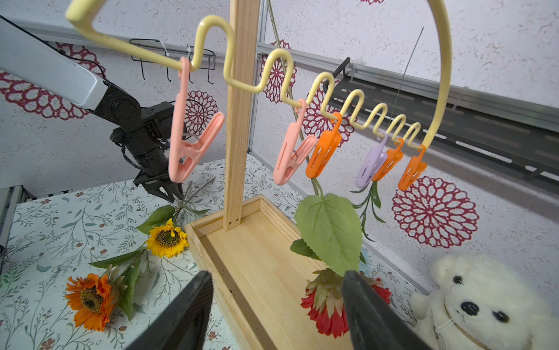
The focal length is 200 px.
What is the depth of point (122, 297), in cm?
34.4
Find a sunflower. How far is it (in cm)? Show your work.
Location: (167, 242)
Endpoints: (154, 227), (177, 253)
Size in the image = √((177 - 154)² + (253 - 227)²) = 35 px
Actual size ≈ 7.7 cm
Depth = focal length × actual size / size in the image = 200 × 7.7 / 35 = 44.0 cm
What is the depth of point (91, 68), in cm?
52.9
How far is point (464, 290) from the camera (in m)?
0.299
